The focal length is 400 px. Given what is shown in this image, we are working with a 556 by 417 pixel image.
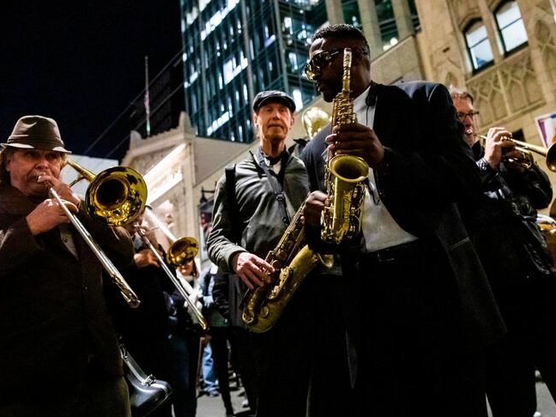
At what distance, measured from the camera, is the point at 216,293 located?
13.0 ft

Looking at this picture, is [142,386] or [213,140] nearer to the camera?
[142,386]

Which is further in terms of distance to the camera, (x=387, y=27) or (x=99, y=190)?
(x=387, y=27)

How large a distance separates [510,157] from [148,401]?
10.4 feet

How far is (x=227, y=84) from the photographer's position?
43.7m

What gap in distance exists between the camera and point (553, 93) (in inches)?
428

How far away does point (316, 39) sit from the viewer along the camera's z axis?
2.18m

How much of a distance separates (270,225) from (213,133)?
43.9 meters

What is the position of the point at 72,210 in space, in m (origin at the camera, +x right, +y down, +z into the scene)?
(-1.28, 0.01, 2.51)

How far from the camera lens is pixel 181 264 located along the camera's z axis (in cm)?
523

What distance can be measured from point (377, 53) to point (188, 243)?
685 inches

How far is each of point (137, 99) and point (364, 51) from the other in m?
70.0

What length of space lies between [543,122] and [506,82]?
420 centimetres

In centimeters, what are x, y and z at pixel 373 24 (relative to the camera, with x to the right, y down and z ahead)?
(495, -951, 2084)

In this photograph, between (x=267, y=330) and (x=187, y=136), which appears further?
(x=187, y=136)

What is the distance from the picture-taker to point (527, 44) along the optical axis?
1166 cm

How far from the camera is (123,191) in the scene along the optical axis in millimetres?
2915

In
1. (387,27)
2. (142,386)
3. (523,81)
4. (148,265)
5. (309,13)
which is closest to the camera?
(142,386)

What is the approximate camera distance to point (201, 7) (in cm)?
5091

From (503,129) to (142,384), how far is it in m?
3.11

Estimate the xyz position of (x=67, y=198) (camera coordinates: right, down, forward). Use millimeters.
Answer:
(-1321, -62, 2535)

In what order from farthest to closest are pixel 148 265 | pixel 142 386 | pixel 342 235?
pixel 148 265
pixel 142 386
pixel 342 235

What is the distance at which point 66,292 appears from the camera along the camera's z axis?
229cm
